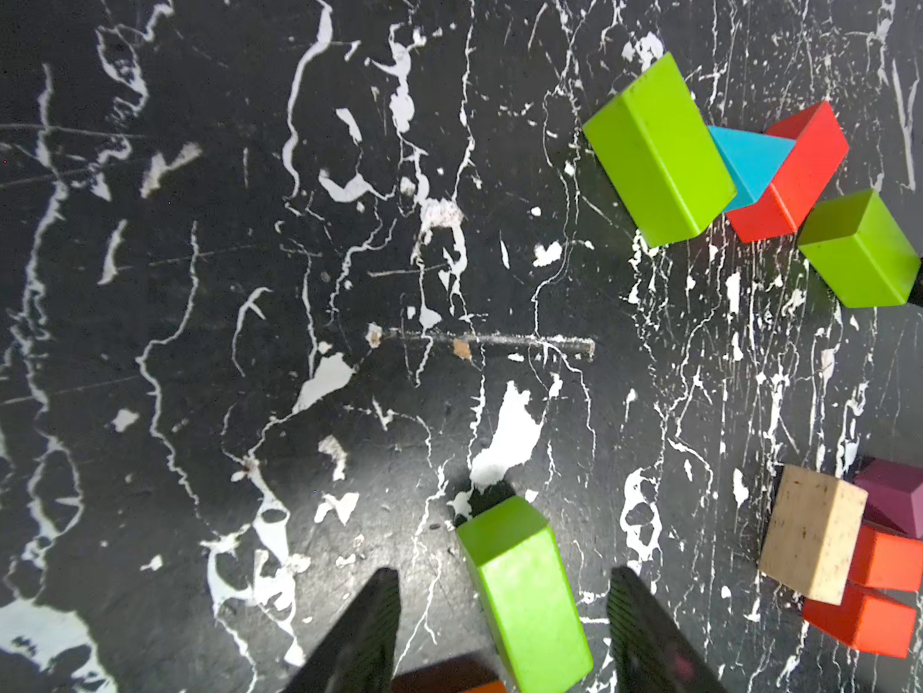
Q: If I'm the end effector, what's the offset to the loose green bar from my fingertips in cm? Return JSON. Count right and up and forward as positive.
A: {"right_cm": 0.6, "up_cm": -4.4, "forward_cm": 2.9}
